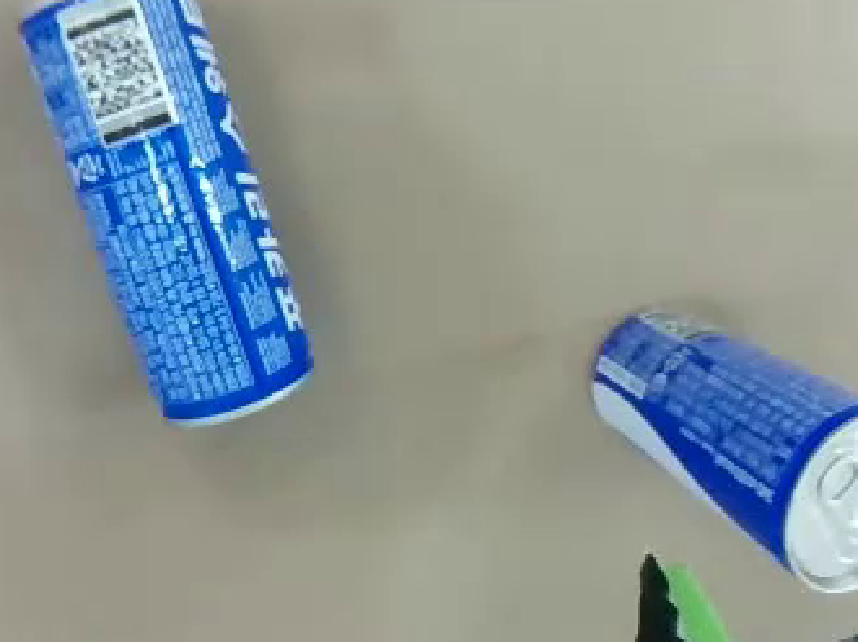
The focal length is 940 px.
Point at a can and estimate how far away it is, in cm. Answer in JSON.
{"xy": [125, 66], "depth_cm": 24.2}
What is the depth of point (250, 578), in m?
0.34
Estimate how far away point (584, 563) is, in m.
0.36
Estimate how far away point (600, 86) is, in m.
0.31
